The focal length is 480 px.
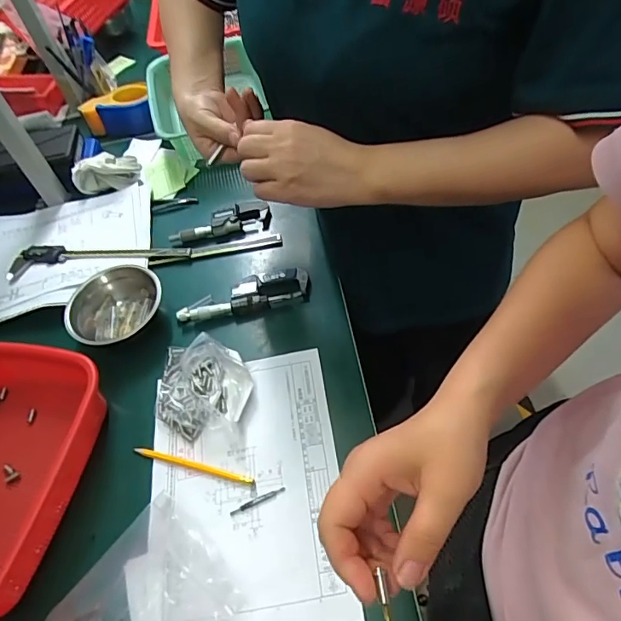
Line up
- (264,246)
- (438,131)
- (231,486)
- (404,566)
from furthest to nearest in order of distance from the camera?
1. (264,246)
2. (231,486)
3. (438,131)
4. (404,566)

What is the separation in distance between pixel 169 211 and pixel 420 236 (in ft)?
1.350

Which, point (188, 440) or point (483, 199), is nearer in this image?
point (483, 199)

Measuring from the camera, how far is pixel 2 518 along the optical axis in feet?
1.694

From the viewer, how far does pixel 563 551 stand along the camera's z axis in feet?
0.935

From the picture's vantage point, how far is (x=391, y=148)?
1.360 feet

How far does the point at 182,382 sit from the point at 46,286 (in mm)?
264

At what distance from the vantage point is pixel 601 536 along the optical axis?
255 mm

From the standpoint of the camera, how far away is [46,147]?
753 mm

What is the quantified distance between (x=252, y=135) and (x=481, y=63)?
0.193 m

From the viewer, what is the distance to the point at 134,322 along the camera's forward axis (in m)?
0.640

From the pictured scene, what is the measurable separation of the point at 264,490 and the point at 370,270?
301mm

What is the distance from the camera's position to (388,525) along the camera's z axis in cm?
29.9

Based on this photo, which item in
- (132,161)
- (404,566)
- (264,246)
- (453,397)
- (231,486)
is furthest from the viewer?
(132,161)

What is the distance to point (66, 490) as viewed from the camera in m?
0.525

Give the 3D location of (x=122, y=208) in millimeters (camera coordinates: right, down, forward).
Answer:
(-299, -162, 764)

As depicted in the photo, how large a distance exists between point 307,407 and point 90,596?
0.283m

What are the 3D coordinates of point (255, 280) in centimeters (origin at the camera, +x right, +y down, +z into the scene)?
(-7.6, -4.2, 66.0)

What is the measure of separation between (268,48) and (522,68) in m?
0.234

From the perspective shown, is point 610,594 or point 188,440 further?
point 188,440

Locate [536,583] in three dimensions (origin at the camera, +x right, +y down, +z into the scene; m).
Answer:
(0.147, 0.177, 0.312)

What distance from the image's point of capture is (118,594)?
0.468 metres

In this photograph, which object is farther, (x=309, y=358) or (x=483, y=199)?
(x=309, y=358)
